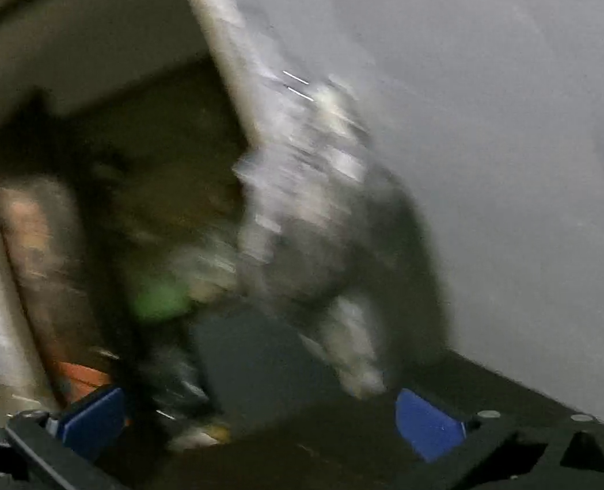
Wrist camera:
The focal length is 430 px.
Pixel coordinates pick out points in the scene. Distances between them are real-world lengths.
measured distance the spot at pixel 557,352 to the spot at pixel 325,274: 0.296 metres
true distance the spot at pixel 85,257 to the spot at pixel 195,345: 0.694 metres
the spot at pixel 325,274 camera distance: 0.539 metres
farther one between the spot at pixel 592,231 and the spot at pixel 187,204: the spot at pixel 187,204
